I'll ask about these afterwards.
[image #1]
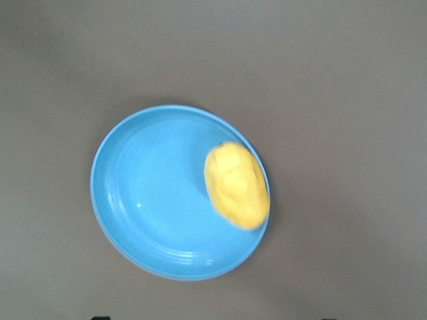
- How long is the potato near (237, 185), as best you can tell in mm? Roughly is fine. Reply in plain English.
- It's 86mm long.
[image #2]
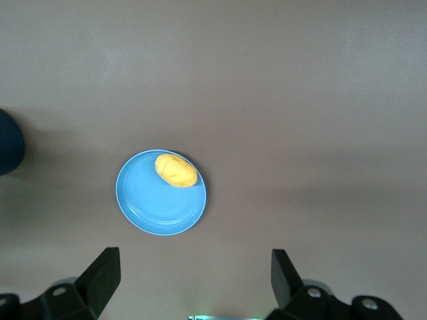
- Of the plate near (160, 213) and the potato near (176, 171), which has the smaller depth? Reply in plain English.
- The potato, I think.
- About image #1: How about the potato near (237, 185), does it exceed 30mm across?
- Yes.
